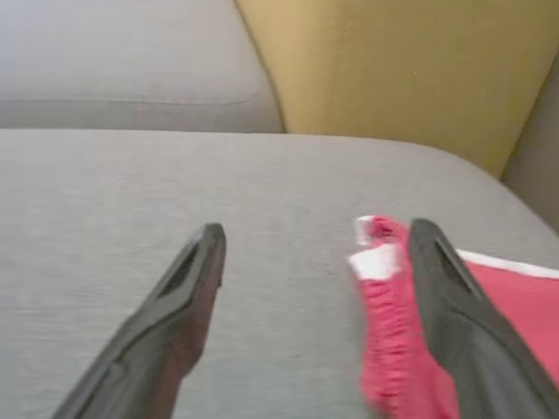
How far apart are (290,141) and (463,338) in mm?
335

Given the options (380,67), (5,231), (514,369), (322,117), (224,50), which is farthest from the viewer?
(224,50)

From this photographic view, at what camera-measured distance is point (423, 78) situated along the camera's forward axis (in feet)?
1.632

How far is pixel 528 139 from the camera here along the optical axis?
0.594 m

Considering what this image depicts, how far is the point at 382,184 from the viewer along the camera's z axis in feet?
1.145

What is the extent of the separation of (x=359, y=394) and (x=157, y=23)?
0.626m

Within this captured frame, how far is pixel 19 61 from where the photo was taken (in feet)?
1.723

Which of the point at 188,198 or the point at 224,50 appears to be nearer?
the point at 188,198

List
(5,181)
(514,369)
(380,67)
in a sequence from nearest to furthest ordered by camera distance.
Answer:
(514,369) < (5,181) < (380,67)

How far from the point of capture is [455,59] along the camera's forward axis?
491 millimetres

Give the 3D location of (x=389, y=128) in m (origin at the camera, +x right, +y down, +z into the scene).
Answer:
(0.129, -0.096, 0.526)

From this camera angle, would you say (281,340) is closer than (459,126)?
Yes

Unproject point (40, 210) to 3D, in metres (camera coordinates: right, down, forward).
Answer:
(-0.139, 0.001, 0.274)

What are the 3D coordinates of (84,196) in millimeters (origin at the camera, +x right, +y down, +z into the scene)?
(-121, -8, 290)

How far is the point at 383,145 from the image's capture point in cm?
42.8

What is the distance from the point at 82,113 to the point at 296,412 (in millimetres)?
438

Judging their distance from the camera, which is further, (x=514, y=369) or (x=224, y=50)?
(x=224, y=50)

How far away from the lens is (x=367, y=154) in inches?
15.77

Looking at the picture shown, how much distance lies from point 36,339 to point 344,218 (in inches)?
7.34

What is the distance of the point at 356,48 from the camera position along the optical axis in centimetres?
48.2

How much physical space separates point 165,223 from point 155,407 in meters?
0.211

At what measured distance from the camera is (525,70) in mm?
515

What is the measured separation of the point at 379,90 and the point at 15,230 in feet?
1.252
